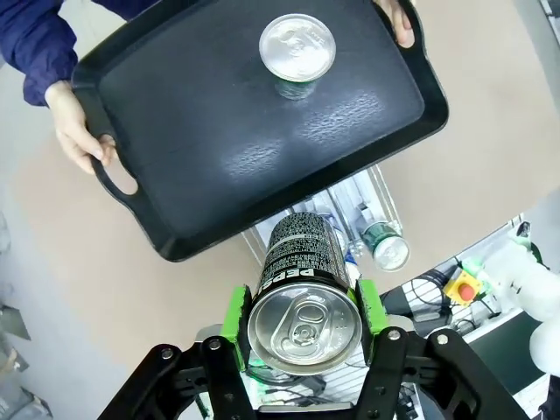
Tell me how far into the scene point (66, 100) sits, measured from the camera. In millimetres, please. Maybe 307 mm.
What's the 3D distance point (479, 353) to point (66, 100)? In millimetres, please. Approximately 1095 mm.
Depth estimate for point (551, 153), please. In millimetres, please. Close to 502 mm.
Find which of point (500, 146) and point (479, 353) lies farther from the camera. Point (479, 353) is deeper.
Tell me the distance between point (551, 153) and point (269, 402). In millimetres, please. Roughly 956 mm in a straight line.
depth of point (362, 262)
In millimetres, please. About 573 mm from the camera.
Distance between point (500, 146) and point (206, 147) please
In millimetres, please. approx 541 mm
Find the distance between point (206, 147) and the camera. In millimetres, please. Maybe 376 mm.
